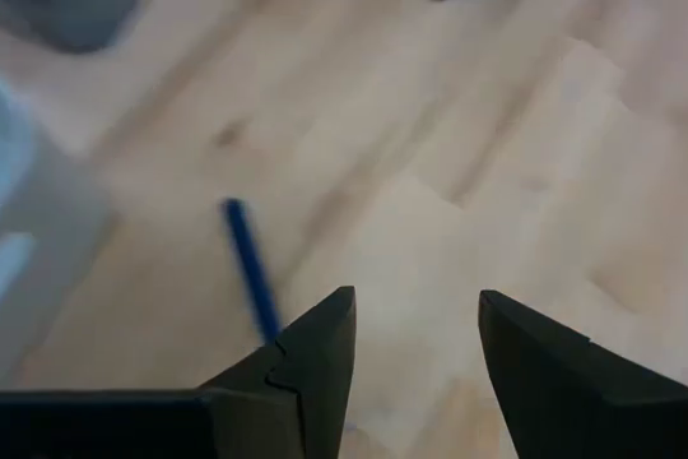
With respect to the fingers, the white bin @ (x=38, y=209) is located on the left.
Along the tool axis, the white bin sits beyond the tool tip by 5.0 cm.
